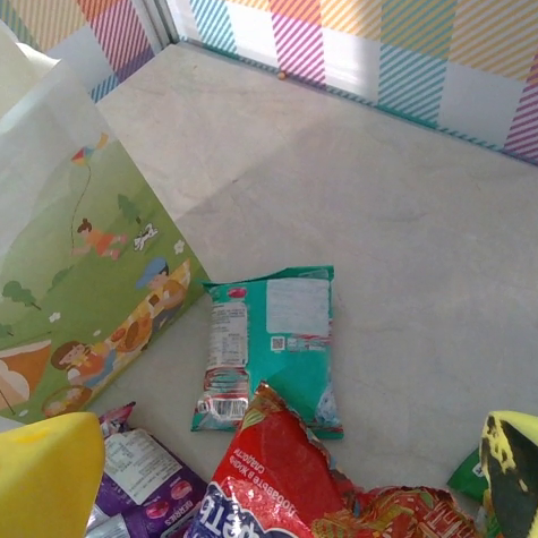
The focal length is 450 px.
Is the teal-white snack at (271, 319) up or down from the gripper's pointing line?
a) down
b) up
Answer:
a
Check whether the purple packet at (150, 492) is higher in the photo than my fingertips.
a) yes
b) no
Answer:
b
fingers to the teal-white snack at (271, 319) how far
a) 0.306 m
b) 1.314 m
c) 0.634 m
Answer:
a
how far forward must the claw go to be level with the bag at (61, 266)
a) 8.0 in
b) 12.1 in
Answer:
a
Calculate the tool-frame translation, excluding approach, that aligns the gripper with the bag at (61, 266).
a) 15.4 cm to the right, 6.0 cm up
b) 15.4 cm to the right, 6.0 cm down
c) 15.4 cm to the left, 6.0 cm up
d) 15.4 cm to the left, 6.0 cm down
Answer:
d
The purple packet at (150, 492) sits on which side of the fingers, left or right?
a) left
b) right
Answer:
a
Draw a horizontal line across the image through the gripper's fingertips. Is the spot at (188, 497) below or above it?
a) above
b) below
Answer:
b
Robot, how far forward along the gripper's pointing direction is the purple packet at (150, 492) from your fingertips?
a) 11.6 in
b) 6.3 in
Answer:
b
